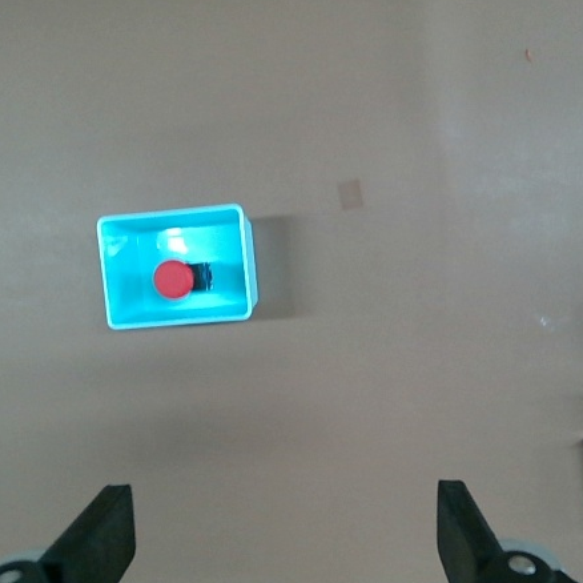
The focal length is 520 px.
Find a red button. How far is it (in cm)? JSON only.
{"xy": [173, 274], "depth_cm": 48.4}
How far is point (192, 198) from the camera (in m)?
0.559
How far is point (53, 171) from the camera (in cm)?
56.7
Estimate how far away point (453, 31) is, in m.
0.529
